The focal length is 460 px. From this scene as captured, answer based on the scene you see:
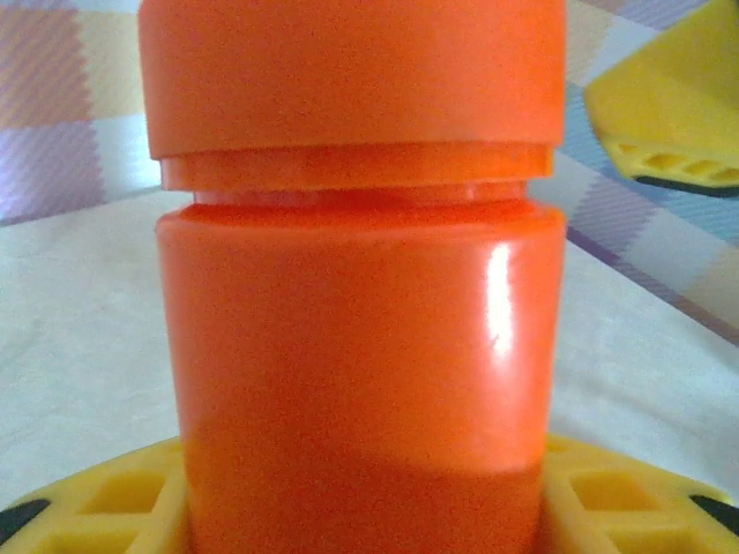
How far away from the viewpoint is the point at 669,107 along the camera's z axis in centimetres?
12.2

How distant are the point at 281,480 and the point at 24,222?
1.544 feet

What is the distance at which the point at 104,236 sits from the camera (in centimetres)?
41.0

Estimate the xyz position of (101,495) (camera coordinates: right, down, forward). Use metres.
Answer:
(-0.037, 0.031, 0.064)

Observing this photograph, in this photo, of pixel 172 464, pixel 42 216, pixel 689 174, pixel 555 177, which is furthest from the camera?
pixel 555 177

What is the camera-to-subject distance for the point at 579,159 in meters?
0.646

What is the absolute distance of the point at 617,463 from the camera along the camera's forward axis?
6.9 cm

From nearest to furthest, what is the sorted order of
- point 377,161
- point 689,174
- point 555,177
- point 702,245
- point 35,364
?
point 377,161
point 689,174
point 35,364
point 702,245
point 555,177

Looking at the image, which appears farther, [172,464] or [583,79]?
[583,79]

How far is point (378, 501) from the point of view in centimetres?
5.4

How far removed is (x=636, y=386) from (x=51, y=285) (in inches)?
20.68

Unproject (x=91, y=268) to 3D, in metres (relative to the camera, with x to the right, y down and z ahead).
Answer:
(-0.228, -0.009, 0.378)

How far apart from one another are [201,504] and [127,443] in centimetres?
26.1

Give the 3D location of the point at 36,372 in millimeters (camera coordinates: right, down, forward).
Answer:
(-218, 63, 300)

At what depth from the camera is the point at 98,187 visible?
444 millimetres

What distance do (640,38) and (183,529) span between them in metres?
0.697

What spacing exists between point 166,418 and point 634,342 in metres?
0.463

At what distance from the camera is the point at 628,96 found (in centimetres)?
12.1

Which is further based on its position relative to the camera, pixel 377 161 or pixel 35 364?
pixel 35 364

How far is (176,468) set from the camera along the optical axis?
0.231ft

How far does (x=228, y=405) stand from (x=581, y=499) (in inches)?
2.09

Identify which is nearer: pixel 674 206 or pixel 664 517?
pixel 664 517

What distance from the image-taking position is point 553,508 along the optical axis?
6.1 centimetres
